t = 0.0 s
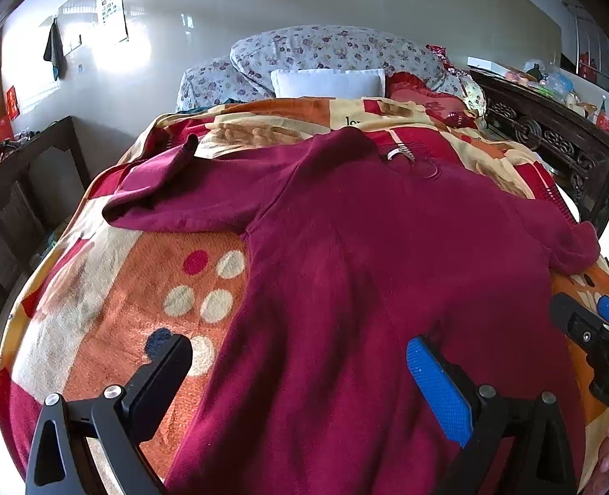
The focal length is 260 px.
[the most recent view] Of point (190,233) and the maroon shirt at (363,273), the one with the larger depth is point (190,233).
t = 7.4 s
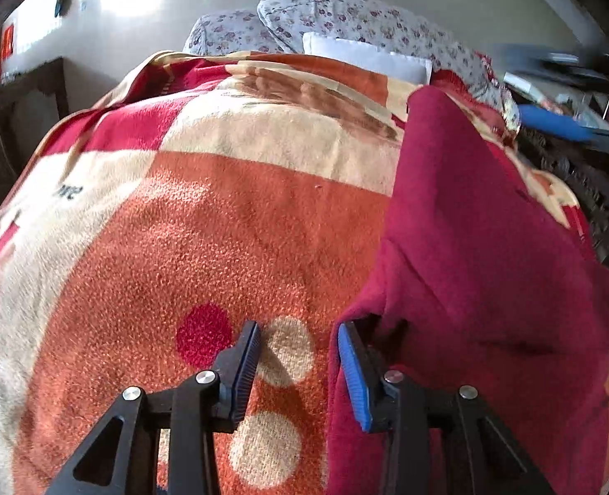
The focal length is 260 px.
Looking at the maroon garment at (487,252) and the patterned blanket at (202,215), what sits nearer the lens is the maroon garment.
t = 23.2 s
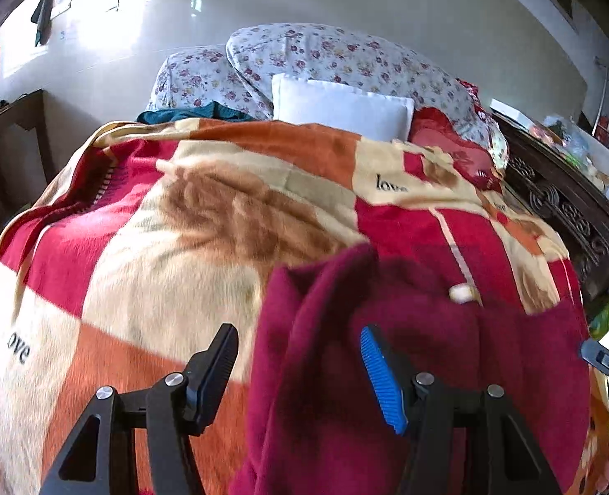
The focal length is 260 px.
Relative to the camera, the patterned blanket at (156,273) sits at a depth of 16.2 cm.
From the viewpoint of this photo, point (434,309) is 15.6 cm away.
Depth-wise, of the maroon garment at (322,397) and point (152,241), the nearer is the maroon garment at (322,397).
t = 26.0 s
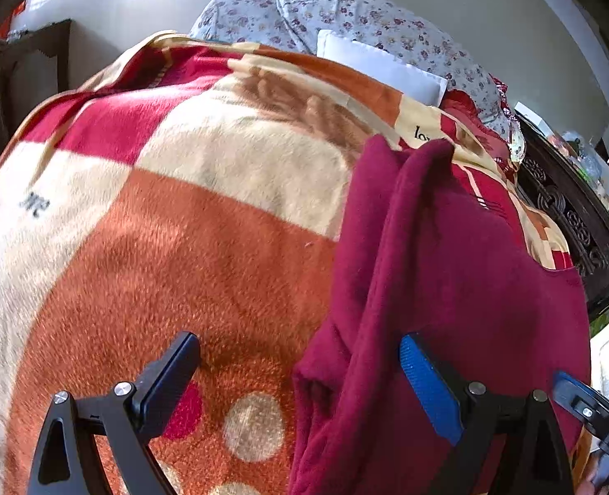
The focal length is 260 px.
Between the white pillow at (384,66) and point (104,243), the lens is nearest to point (104,243).
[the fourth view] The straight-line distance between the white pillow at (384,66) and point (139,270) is 74.2 cm.
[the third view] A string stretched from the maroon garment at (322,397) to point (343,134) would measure 40.4 cm.
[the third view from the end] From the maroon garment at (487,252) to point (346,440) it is 12.1 cm.
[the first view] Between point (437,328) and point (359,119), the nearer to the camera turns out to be point (437,328).
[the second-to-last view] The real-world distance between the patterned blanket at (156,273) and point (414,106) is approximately 84.4 cm.
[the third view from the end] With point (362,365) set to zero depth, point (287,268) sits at 6.2 cm.
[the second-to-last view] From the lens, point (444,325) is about 14.7 cm away.
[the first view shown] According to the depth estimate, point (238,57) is 77.2 cm from the camera.
